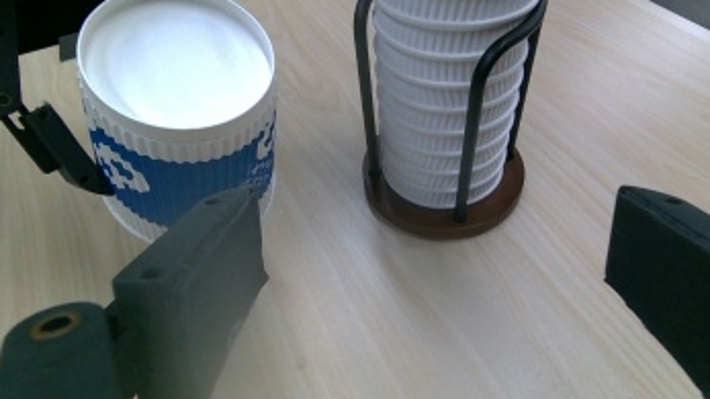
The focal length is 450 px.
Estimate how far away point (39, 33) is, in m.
1.254
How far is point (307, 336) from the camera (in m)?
0.236
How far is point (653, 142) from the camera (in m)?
0.321
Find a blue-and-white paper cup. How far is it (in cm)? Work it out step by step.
Position in the image: (176, 54)
Endpoints: (88, 125), (276, 85)
Size in the image = √((276 - 88)² + (125 - 85)²) = 192 px
Real size ≈ 6.1 cm
Distance = focal length × real size / size in the image = 450 × 6.1 / 192 = 14.3 cm
